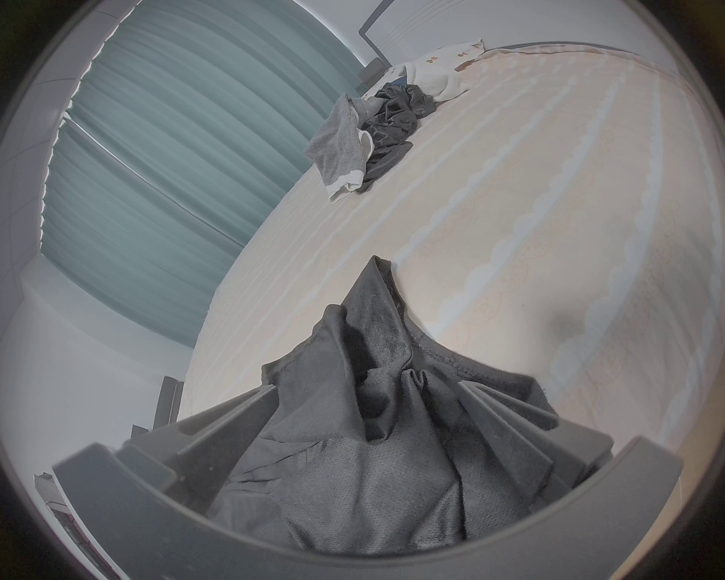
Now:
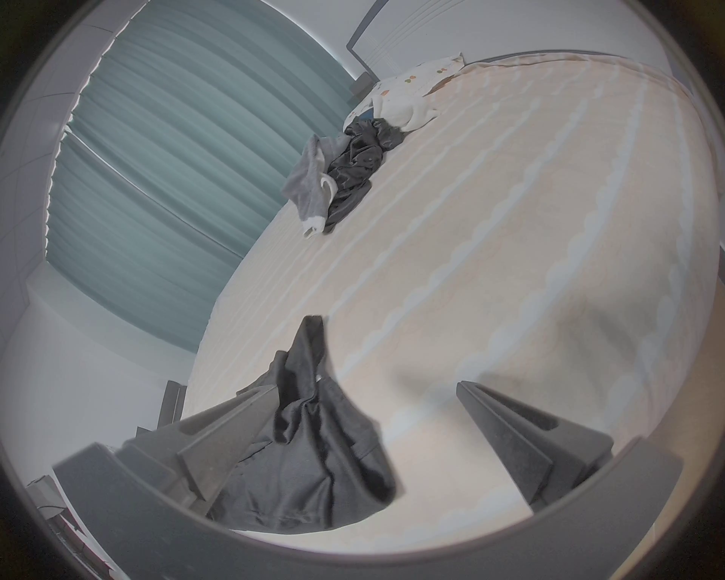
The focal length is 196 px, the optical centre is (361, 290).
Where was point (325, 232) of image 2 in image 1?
[361, 190]
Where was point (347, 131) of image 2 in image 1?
[379, 95]
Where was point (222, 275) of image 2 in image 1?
[223, 265]
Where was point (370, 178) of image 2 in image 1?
[408, 139]
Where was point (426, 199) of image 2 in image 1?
[494, 145]
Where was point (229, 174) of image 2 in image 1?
[232, 159]
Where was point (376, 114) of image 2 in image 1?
[410, 81]
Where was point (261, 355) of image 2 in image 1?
[284, 330]
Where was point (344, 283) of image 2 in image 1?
[410, 227]
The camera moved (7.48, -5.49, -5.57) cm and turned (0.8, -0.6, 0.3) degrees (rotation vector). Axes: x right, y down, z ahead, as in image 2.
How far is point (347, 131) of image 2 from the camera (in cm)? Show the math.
Same point in image 1: (379, 95)
Lens distortion: too large to triangulate
Depth ≈ 38.3 cm
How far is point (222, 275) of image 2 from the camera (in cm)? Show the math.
Same point in image 1: (223, 265)
Lens distortion: too large to triangulate
Depth ≈ 161.4 cm
